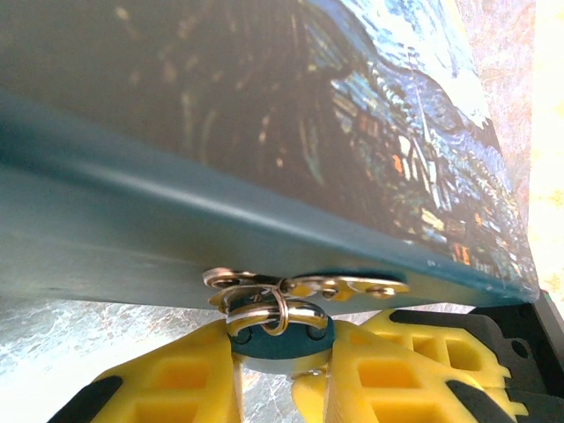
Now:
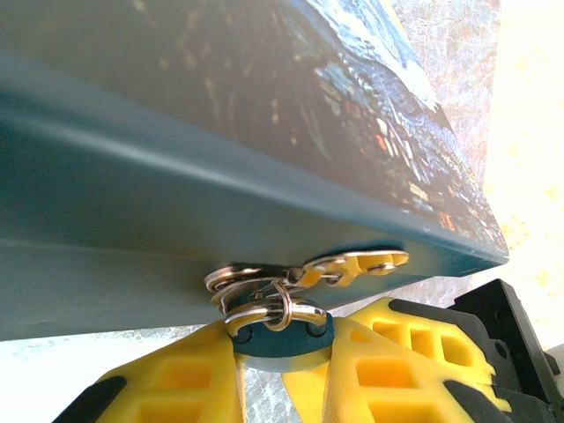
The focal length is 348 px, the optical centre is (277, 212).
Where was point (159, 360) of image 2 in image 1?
on the gripper
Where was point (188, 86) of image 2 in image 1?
moved
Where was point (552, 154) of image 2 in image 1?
out of view
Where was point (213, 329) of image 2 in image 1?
on the gripper
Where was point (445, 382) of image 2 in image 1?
on the gripper
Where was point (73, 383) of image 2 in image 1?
hidden
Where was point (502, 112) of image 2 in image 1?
[545, 69]
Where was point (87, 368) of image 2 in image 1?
hidden
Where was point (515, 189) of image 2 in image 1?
out of view
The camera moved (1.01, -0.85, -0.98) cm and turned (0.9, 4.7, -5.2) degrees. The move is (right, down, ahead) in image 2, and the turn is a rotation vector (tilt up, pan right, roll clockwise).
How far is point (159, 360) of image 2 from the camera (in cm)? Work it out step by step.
Match in image 1: it moves with the camera, so can't triangulate
Estimated depth ≈ 7.0 cm
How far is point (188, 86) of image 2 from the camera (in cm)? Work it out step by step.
Match in image 1: it moved, so can't triangulate
Estimated depth ≈ 4.0 cm
